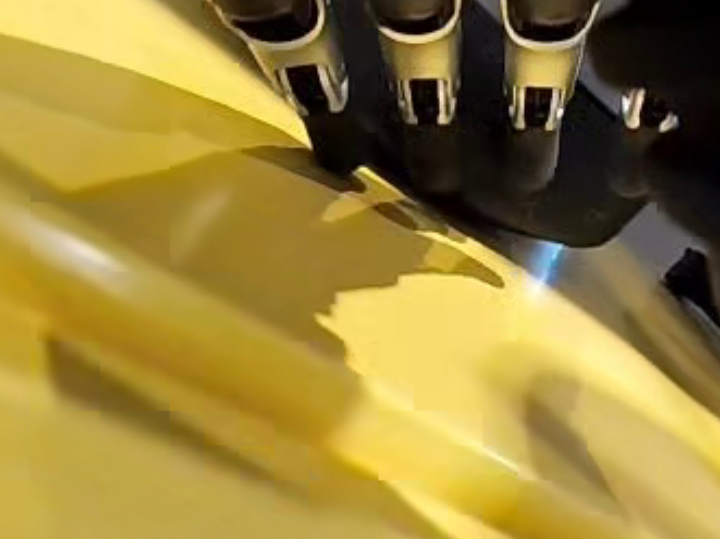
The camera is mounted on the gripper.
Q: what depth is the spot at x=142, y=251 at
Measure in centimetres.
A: I'd say 11.1 cm.
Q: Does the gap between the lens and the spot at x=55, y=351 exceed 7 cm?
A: Yep.
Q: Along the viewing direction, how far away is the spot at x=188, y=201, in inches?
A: 5.0 in.
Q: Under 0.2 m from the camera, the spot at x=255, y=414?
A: Yep.
